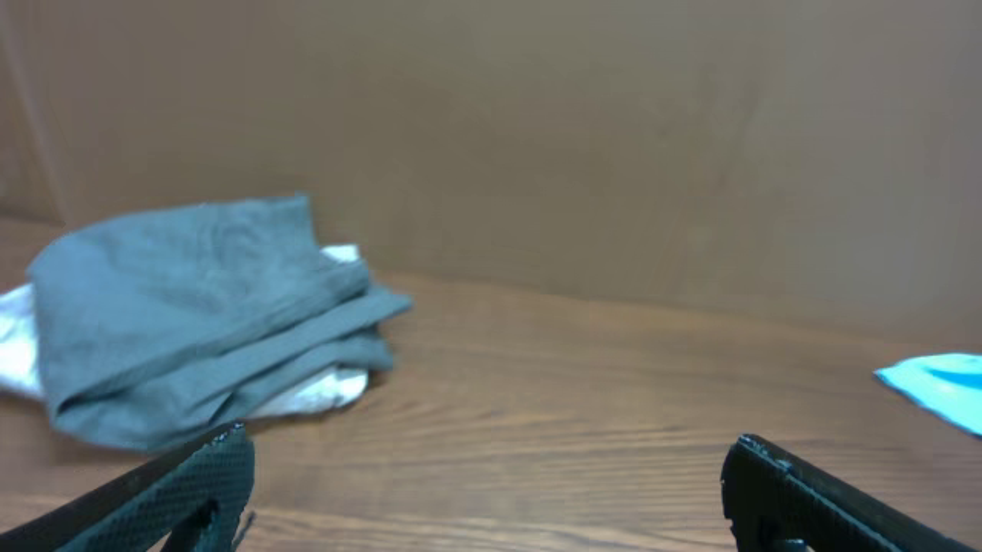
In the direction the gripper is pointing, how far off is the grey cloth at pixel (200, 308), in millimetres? 293 millimetres
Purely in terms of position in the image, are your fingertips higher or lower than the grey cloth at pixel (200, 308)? Lower
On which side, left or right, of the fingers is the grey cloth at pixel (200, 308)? Left
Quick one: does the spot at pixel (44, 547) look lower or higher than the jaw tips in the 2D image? Lower
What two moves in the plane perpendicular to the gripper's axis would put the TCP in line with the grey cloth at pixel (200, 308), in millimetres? Left by 248 millimetres, down by 136 millimetres
